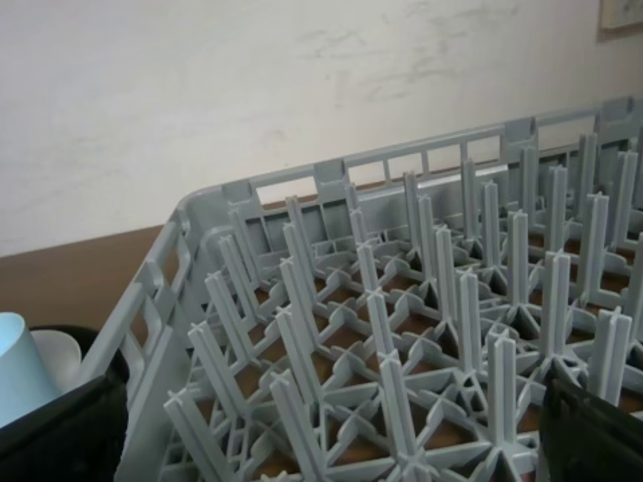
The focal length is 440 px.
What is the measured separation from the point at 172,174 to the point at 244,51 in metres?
0.199

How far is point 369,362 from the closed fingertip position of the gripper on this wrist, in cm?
22.9

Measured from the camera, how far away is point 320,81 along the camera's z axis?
55.2 centimetres

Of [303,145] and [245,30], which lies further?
[303,145]

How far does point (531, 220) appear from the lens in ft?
1.344

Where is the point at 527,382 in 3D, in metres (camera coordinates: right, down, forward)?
(0.124, 0.085, 0.258)

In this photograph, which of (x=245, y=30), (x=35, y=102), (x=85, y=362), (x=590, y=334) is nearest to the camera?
(x=85, y=362)

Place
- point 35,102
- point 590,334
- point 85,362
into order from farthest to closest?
point 35,102 → point 590,334 → point 85,362

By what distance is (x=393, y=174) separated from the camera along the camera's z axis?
0.603 metres

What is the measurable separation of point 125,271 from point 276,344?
29.1 cm

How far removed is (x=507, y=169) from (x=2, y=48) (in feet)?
2.033

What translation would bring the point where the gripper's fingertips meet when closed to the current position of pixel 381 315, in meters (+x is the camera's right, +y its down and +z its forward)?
(0.035, 0.011, 0.173)

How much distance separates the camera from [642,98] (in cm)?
40.8

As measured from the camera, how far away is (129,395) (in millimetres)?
265

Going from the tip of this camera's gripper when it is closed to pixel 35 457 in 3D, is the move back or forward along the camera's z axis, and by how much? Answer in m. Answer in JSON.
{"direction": "back", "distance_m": 0.027}

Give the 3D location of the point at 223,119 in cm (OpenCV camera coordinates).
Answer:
(-13.0, -16.1, 57.8)

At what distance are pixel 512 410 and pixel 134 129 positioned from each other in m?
0.560

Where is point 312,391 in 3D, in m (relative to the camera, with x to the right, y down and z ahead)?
(-0.005, 0.098, 0.284)

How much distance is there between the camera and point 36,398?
312 mm

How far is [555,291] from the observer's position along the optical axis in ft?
0.831

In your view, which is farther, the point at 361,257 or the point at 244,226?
the point at 244,226

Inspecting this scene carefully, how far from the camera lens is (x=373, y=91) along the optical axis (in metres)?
0.556

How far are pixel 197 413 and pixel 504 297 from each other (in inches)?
9.39

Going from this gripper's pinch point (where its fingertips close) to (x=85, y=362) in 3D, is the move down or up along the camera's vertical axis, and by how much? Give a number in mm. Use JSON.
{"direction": "down", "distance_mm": 32}

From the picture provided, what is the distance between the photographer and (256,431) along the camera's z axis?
0.912 feet

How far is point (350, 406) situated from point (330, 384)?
0.020 meters

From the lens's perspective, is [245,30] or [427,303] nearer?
[427,303]
